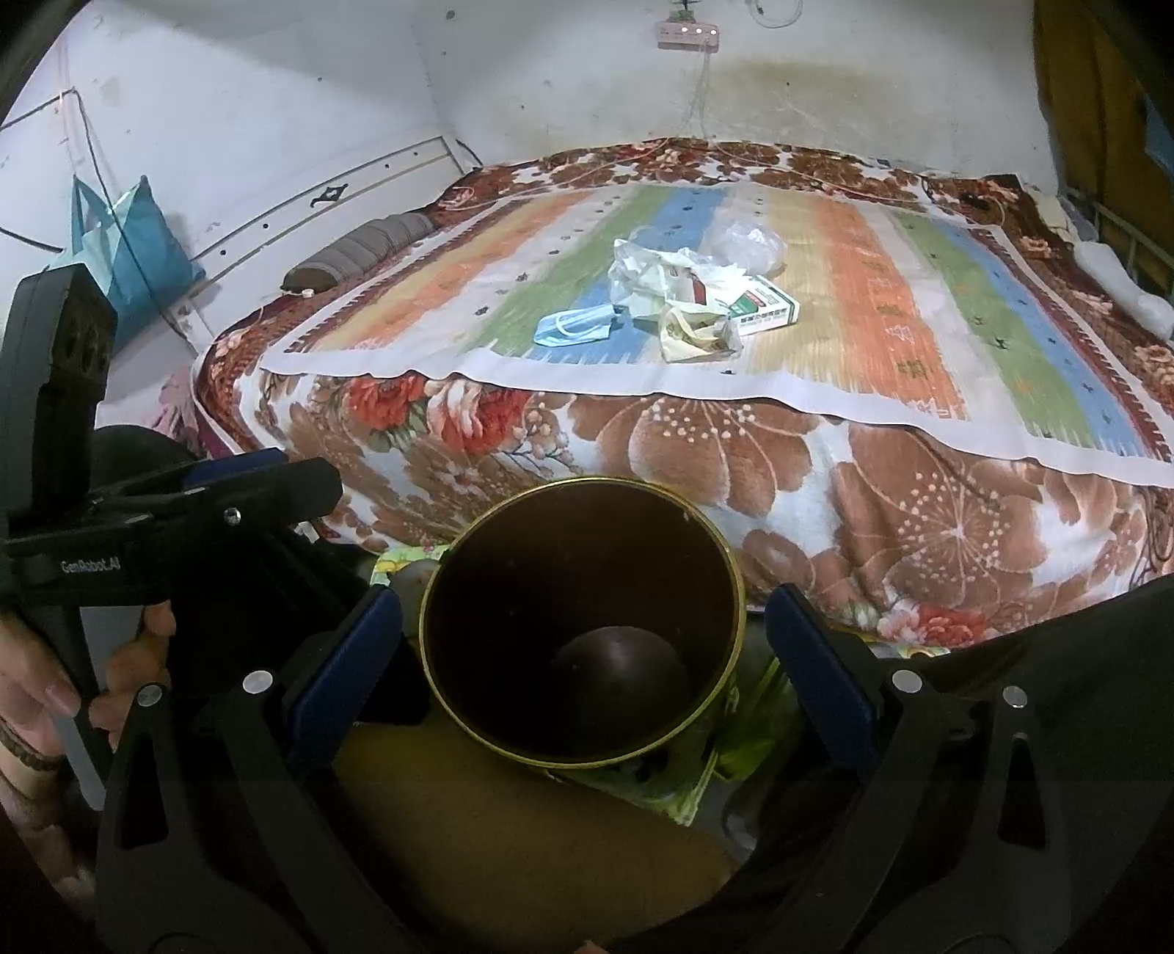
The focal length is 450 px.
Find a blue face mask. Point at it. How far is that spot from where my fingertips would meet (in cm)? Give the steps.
Where the fingertips would meet: pixel (586, 588), depth ≈ 12.9 cm
Blue face mask: pixel (577, 326), depth ≈ 46.1 cm
Forward = object depth - fingertip depth = 46.1 - 12.9 = 33.2 cm
Right of the fingertips ≈ -0.7 cm
Down from the fingertips ≈ -18.2 cm
Distance = √(forward² + right² + down²) = √(33.2² + (-0.7)² + (-18.2)²) = 37.9 cm
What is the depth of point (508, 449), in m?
0.417
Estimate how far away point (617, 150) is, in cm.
119.7
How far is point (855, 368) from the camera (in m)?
0.356
